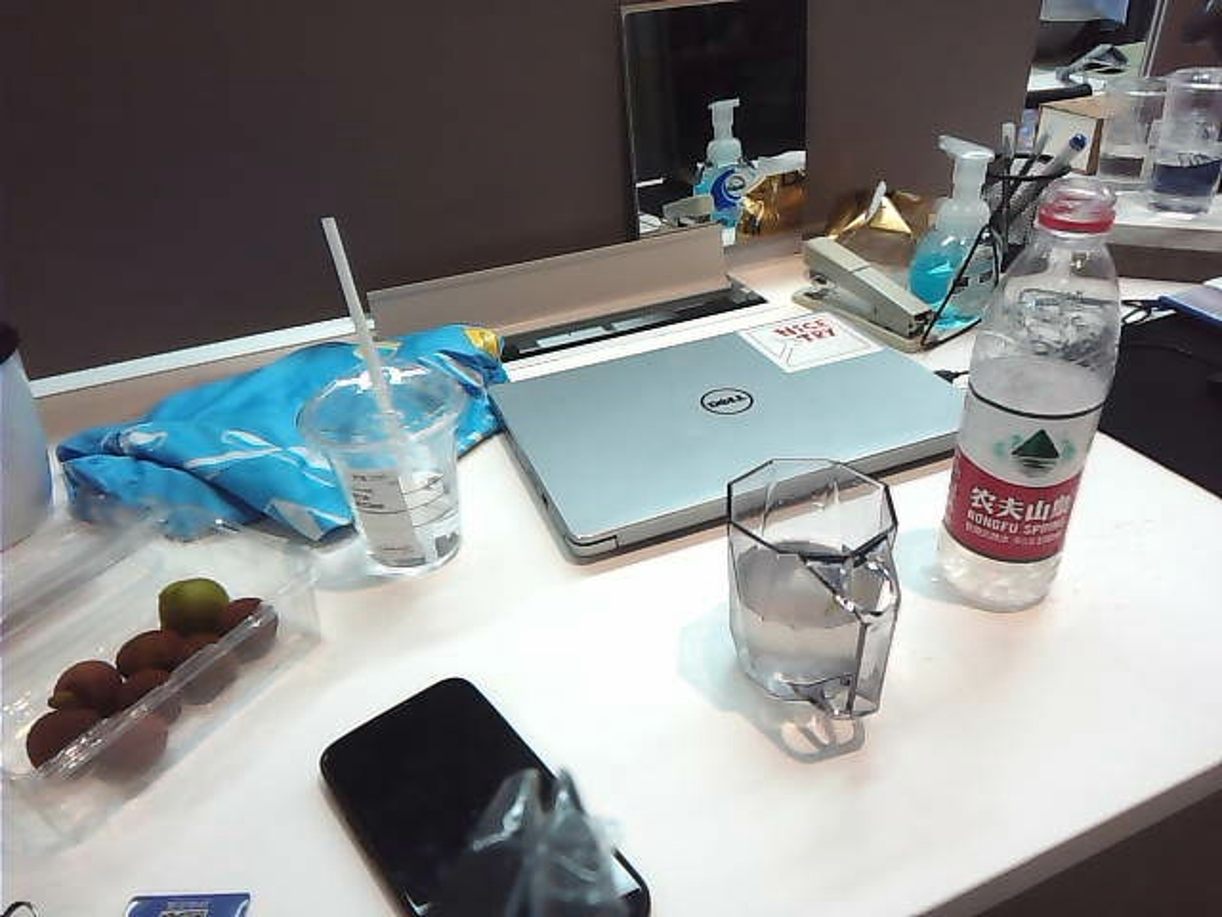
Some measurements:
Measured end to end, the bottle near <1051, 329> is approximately 22.6 cm.
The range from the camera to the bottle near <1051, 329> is 40.3 cm.
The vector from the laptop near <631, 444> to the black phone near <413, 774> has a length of 28.3 cm.
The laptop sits 61.3 cm from the camera.
